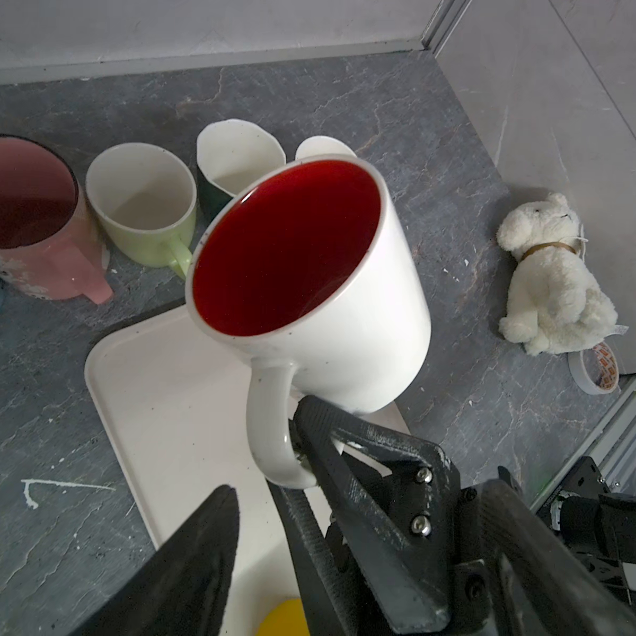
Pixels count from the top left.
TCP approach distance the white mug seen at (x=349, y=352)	1.7 in
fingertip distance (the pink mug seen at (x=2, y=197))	14.8 in
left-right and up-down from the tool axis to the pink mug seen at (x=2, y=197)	11.5 in left, 1.1 in up
